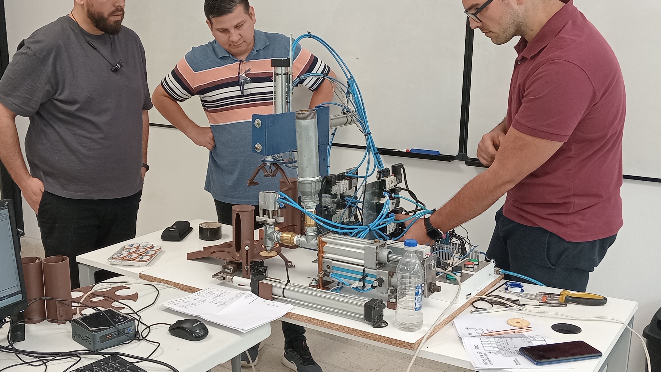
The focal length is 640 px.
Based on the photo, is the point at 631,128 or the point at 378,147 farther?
the point at 378,147

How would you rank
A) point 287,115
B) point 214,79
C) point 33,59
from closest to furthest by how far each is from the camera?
point 287,115 < point 33,59 < point 214,79

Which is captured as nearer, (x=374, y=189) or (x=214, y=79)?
(x=374, y=189)

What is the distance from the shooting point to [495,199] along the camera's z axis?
75.4 inches

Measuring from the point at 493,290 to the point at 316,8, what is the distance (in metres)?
1.78

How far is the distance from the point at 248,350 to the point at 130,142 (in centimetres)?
115

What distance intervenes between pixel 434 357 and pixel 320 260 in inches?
17.7

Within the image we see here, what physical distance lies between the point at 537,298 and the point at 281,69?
102cm

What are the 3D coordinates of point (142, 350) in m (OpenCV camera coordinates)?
(-0.46, 0.40, 1.51)

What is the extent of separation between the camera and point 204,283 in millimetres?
2000

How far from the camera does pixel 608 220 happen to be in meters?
2.01

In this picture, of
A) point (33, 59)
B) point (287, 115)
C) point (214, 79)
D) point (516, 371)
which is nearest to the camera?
point (516, 371)

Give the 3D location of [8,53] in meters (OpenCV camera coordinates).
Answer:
(-2.43, -1.00, 4.63)

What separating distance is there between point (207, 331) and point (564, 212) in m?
1.13

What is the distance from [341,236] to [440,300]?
34 centimetres

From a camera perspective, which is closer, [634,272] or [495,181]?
[495,181]

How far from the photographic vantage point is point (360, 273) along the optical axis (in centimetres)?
184

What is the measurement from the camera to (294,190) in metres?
2.07

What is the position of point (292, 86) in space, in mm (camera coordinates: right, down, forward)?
(-123, -319, 2043)

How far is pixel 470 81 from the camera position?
2.86 meters

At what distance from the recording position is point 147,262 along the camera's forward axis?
86.0 inches

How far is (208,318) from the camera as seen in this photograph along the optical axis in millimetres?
1684

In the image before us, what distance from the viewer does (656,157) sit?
8.60 ft
